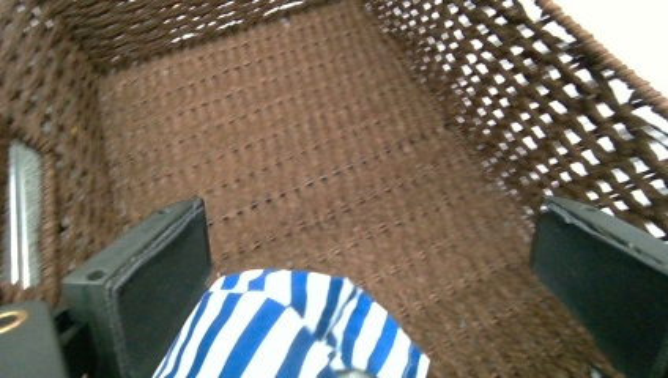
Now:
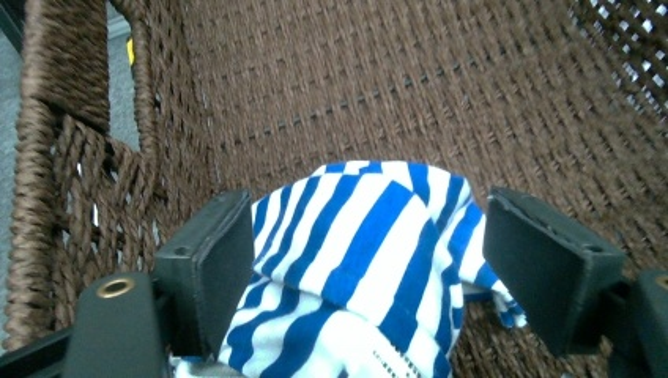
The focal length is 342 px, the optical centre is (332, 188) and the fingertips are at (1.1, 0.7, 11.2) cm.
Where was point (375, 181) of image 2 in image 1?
[256, 297]
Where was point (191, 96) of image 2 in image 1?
[106, 208]
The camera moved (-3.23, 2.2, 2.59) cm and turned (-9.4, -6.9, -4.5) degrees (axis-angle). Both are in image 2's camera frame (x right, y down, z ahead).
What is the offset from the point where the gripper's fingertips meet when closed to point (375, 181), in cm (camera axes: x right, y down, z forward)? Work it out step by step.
Match in image 1: (256, 297)
Lens distortion: small
With the camera's turn undone = (256, 297) rotated by (9.4, 6.9, 4.5) degrees = (295, 232)
Parallax in x = 295 − 375 = -80 px
Pixels from centre = 295 − 332 = -37 px
Depth = (focal length × move right − pixels from centre × move ahead) ÷ parallax = (342 × (-3.23) − (-37) × 2.59) ÷ (-80) = (-1104.66 − (-95.83)) ÷ (-80) = -1008.83 ÷ (-80) = 12.6 cm
Right of the camera = (x − centre x) × depth ÷ focal length = (375 − 332) × 12.6 ÷ 342 = 1.6 cm
Down from the camera = (y − centre y) × depth ÷ focal length = (181 − 188) × 12.6 ÷ 342 = -0.3 cm
From the fingertips = (right, down, depth) − fingertips = (1.6, -0.3, 12.6) − (1.1, 0.7, 11.2) = (0.5, -1.0, 1.4) cm
Between the fingers? maybe
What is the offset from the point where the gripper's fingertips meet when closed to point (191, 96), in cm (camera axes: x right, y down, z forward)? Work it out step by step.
Match in image 1: (106, 208)
Lens distortion: small
With the camera's turn undone = (106, 208) rotated by (9.4, 6.9, 4.5) degrees = (161, 137)
Parallax in y = 137 − 96 = 41 px
Pixels from centre = 137 − 188 = -51 px
Depth = (focal length × move down − pixels from centre × move ahead) ÷ parallax = (342 × 2.2 − (-51) × 2.59) ÷ 41 = (752.4 − (-132.09)) ÷ 41 = 884.49 ÷ 41 = 21.6 cm
Right of the camera = (x − centre x) × depth ÷ focal length = (191 − 332) × 21.6 ÷ 342 = -8.9 cm
Down from the camera = (y − centre y) × depth ÷ focal length = (96 − 188) × 21.6 ÷ 342 = -5.8 cm
From the fingertips = (right, down, depth) − fingertips = (-8.9, -5.8, 21.6) − (1.1, 0.7, 11.2) = (-10.0, -6.5, 10.4) cm
Between the fingers? no
